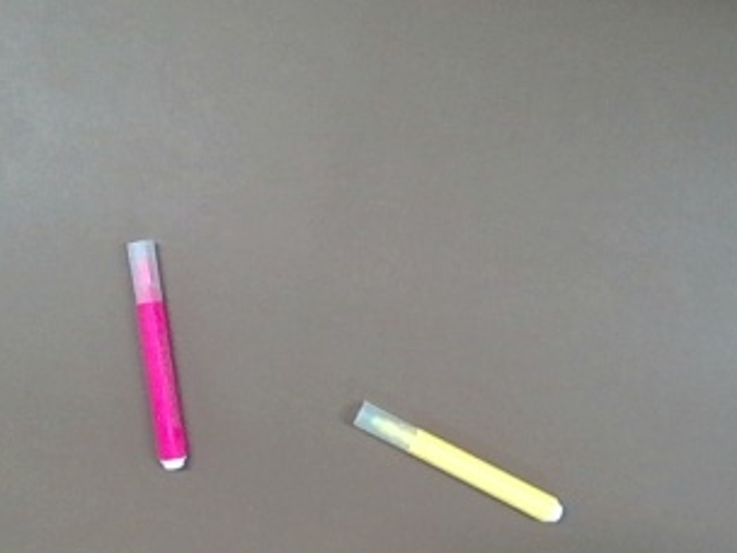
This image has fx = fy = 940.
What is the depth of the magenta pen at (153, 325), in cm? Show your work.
Real size ~ 13.3 cm
Edge pixels: (141, 240), (174, 468)
Apparent size = sqrt((174 - 141)**2 + (468 - 240)**2) = 230 px
Distance = focal length * real size / apparent size = 940 * 13.3 / 230 = 54.4 cm
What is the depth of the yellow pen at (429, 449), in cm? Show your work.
Real size ~ 13.3 cm
Edge pixels: (357, 412), (561, 516)
Apparent size = sqrt((561 - 357)**2 + (516 - 412)**2) = 229 px
Distance = focal length * real size / apparent size = 940 * 13.3 / 229 = 54.6 cm
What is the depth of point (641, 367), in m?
0.544
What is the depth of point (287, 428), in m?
0.554
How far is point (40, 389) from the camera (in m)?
0.555
